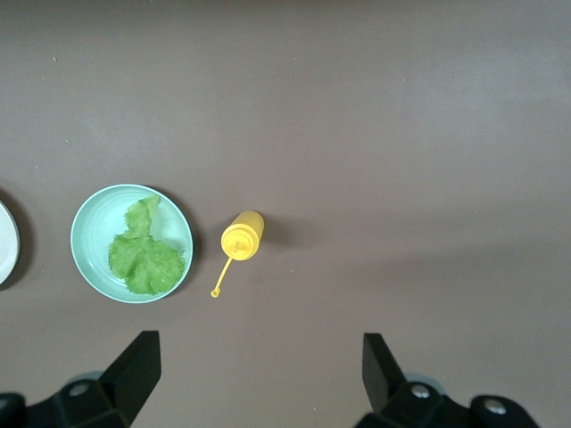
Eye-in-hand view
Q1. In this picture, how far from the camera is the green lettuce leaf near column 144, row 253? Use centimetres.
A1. That's 56.9 centimetres.

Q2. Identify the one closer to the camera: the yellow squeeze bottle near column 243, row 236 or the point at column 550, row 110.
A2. the yellow squeeze bottle near column 243, row 236

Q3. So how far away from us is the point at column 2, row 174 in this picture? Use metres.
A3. The depth is 0.566 metres.

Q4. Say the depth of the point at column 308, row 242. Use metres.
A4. 0.579 metres.

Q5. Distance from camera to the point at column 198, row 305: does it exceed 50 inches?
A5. No

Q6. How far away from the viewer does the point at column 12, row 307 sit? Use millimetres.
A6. The point at column 12, row 307 sits about 604 millimetres away.

